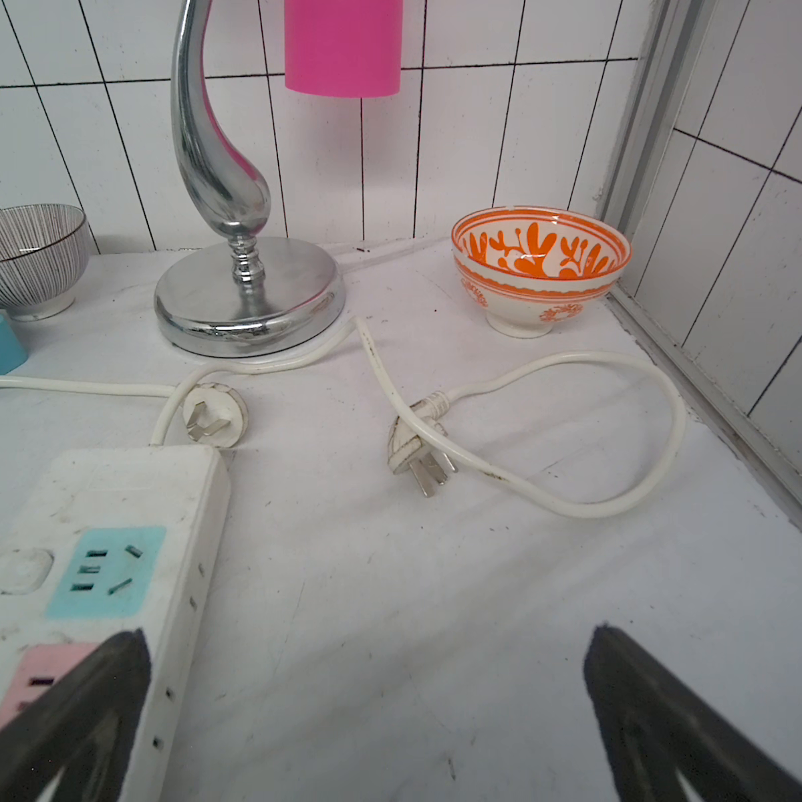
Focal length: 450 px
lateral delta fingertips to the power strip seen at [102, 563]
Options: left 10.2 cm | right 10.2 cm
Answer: left 10.2 cm
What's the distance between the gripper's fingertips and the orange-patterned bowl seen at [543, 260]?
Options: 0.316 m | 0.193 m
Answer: 0.316 m
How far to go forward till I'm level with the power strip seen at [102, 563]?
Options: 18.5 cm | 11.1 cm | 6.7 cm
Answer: 6.7 cm
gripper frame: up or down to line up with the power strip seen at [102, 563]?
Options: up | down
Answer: down
